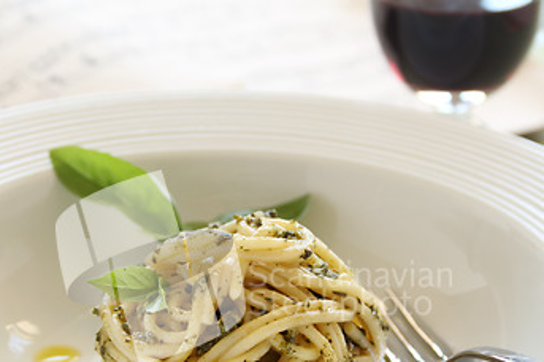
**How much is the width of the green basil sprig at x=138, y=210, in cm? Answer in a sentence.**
The true width of the green basil sprig at x=138, y=210 is 3.9 centimetres.

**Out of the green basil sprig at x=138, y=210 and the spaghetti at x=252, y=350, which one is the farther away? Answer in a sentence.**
Seen from the camera, of the green basil sprig at x=138, y=210 and the spaghetti at x=252, y=350 the further one is the green basil sprig.

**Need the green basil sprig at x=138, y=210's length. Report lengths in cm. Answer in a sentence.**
Based on the photo, the length of the green basil sprig at x=138, y=210 is estimated at 8.4 centimetres.

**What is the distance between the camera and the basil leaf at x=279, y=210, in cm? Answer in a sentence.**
Measured from the camera, the basil leaf at x=279, y=210 is 49.6 centimetres away.

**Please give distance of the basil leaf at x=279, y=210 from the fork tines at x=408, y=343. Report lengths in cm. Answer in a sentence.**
Measured point to point, the basil leaf at x=279, y=210 and the fork tines at x=408, y=343 are 7.2 centimetres apart.

